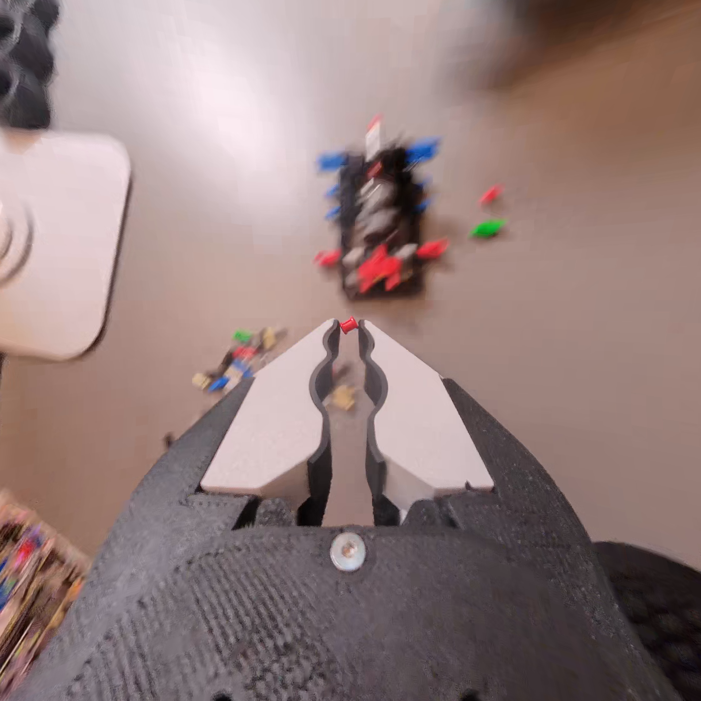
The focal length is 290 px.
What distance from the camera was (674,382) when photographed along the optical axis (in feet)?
0.610

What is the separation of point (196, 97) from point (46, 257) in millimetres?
171

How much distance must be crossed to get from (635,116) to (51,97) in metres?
0.438

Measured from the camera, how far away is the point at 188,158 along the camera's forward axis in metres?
0.226

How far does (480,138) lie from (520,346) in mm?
147

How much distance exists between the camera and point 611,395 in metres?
0.189

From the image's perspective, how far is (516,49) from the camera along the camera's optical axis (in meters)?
0.205

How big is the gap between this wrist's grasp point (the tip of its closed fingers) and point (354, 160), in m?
0.102

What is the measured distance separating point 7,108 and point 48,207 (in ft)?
0.233

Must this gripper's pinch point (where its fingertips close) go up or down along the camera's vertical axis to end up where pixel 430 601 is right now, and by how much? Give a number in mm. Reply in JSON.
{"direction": "down", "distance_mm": 52}

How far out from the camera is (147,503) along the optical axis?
0.199ft

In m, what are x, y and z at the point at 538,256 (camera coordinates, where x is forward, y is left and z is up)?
(0.198, -0.126, 0.063)

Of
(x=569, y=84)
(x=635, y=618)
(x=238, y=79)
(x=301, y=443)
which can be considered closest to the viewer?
(x=301, y=443)

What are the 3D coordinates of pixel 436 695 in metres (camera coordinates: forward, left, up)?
(0.037, -0.011, -0.043)

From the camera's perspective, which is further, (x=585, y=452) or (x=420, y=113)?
(x=420, y=113)

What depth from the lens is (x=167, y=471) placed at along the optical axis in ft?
0.219

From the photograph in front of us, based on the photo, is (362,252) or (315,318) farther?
(315,318)

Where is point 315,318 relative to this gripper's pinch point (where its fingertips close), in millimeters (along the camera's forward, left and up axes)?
(58, 25, 8)

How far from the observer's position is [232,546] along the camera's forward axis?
5.1 centimetres

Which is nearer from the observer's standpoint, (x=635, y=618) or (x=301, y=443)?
(x=301, y=443)

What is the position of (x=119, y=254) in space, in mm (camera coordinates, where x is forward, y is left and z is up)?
(228, 179, 74)

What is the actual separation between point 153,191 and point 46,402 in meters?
0.182

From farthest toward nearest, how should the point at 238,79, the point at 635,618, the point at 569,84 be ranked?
1. the point at 238,79
2. the point at 569,84
3. the point at 635,618

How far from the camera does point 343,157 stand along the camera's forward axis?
174 mm

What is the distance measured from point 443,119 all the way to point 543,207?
93 millimetres

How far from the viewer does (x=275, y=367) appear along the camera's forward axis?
0.328 ft

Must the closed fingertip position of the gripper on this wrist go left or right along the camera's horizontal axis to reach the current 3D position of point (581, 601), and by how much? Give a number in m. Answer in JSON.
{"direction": "right", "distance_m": 0.038}
